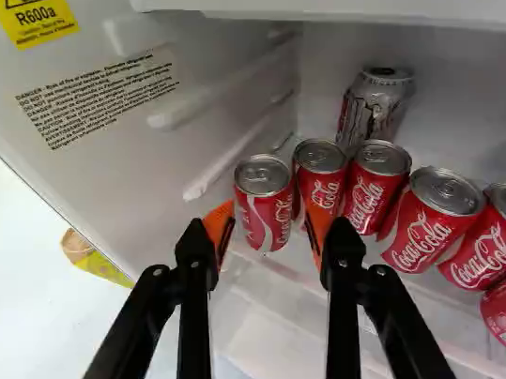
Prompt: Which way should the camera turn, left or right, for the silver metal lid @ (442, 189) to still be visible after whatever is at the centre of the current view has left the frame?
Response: right

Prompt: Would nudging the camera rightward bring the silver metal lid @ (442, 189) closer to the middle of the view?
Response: yes

